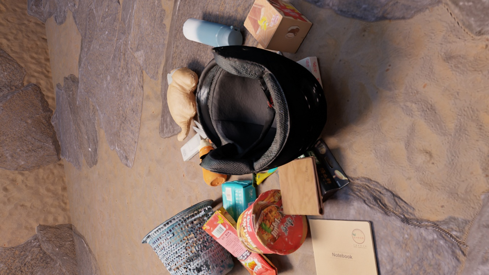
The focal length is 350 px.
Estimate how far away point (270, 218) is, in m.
0.728
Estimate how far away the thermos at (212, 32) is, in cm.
96.0
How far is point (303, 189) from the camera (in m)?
0.701
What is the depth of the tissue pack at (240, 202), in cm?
91.3
